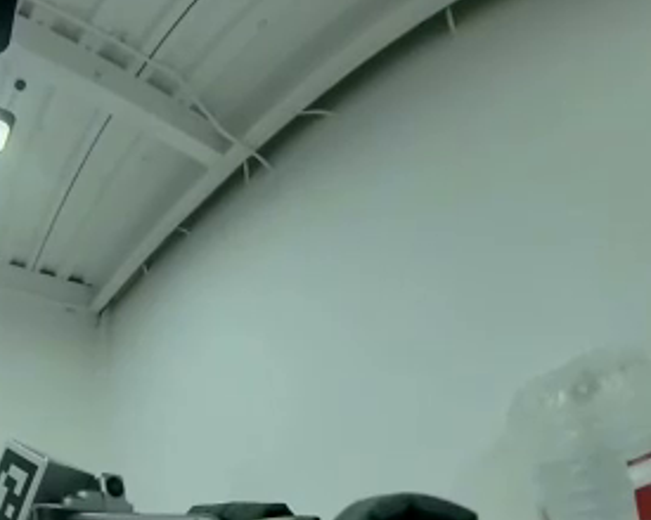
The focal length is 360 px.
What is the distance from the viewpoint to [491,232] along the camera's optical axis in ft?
3.015

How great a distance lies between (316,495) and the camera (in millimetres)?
946

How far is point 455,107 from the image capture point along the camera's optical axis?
1178 mm

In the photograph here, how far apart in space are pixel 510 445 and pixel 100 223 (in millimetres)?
2604

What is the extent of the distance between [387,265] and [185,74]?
131.3 cm

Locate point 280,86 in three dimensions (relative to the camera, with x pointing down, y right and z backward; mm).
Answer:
(-818, -210, -1663)

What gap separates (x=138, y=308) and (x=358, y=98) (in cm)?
197.3

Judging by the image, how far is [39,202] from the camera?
1995mm

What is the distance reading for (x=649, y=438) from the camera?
34.7 centimetres

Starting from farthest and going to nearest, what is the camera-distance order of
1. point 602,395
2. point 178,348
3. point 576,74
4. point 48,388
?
point 48,388
point 178,348
point 576,74
point 602,395

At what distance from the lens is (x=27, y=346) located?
2.294 meters

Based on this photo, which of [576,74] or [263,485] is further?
[263,485]

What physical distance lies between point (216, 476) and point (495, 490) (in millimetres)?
1122

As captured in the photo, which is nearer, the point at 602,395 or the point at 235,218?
the point at 602,395

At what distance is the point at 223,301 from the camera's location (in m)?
1.667

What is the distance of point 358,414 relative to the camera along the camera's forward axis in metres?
0.967

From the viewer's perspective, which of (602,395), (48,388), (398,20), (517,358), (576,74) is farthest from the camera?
(48,388)

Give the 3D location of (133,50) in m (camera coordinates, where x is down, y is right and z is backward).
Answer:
(-0.950, -0.829, -1.442)

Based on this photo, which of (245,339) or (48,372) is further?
(48,372)

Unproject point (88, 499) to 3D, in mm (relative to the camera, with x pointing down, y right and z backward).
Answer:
(168, -181, -200)

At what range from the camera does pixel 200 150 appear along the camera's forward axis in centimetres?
173.3

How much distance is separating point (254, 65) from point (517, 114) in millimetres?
1167

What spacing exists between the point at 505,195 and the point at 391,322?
18.96 inches
